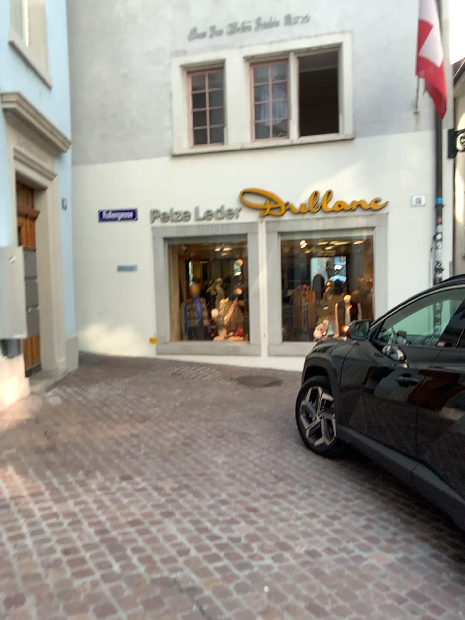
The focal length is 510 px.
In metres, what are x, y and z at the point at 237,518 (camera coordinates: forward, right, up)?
(3.12, 0.02, -1.28)

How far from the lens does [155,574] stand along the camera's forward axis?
245cm

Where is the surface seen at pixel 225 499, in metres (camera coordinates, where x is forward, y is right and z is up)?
(3.39, -0.05, -1.26)

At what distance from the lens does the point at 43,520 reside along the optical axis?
9.49ft

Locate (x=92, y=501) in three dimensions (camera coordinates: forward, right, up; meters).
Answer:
(3.19, -0.88, -1.20)

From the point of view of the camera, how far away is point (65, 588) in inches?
89.6

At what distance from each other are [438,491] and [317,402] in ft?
5.19

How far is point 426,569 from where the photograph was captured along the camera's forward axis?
273 centimetres

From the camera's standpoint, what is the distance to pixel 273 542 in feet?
9.37

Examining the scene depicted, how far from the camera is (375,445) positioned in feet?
11.4

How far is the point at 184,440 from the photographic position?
180 inches

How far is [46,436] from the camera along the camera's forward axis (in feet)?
14.5

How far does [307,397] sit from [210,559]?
2.35m

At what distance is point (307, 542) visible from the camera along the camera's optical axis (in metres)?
2.90
